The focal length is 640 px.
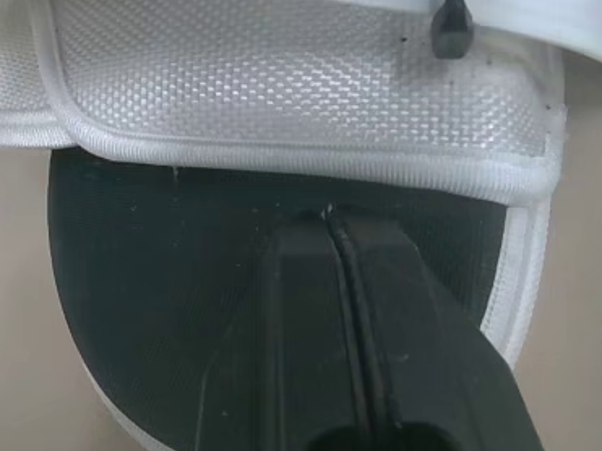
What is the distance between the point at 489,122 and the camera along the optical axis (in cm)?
8.9

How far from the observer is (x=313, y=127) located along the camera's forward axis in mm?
90

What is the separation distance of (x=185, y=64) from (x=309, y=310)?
4.9cm

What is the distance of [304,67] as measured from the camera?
0.089 m

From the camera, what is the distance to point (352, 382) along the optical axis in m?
0.061

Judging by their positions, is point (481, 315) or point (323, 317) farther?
point (481, 315)

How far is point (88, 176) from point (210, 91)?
3.3cm

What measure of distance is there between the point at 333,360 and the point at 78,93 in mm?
71

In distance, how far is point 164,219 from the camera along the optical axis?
0.106 metres

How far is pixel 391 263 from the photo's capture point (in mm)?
72

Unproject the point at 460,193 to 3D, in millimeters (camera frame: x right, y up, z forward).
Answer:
(23, 5, 93)

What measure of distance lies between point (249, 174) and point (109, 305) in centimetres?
3.4

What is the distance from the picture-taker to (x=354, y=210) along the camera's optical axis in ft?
0.275

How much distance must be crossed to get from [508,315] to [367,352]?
0.044m

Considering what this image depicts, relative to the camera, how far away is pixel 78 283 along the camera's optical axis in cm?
11.1

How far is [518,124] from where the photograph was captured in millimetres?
92

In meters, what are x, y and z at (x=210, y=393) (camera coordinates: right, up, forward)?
(-0.009, -0.016, 0.061)

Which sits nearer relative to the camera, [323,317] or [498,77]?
[323,317]

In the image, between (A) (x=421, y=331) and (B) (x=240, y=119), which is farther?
(B) (x=240, y=119)

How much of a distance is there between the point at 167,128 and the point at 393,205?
0.036m

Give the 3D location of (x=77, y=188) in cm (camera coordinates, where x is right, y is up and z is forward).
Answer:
(-4.1, 0.7, 11.4)
